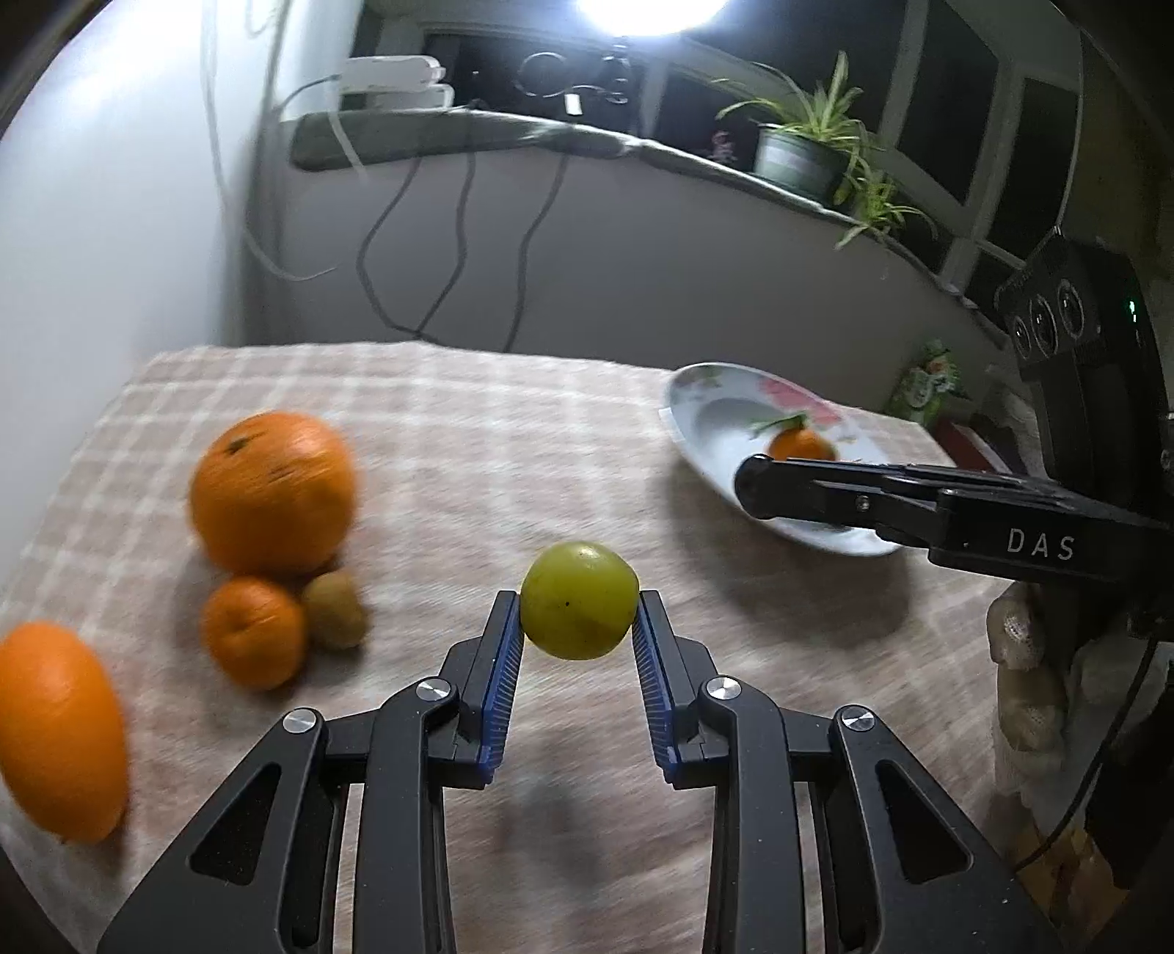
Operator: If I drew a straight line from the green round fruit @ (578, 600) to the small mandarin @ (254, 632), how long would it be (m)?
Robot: 0.101
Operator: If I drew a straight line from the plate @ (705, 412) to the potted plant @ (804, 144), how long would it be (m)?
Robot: 0.577
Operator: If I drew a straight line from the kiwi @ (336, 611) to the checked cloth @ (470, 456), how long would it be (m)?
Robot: 0.115
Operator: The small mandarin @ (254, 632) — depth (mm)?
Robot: 108
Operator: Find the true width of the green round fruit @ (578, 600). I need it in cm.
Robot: 2.9
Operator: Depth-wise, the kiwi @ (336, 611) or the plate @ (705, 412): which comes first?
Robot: kiwi
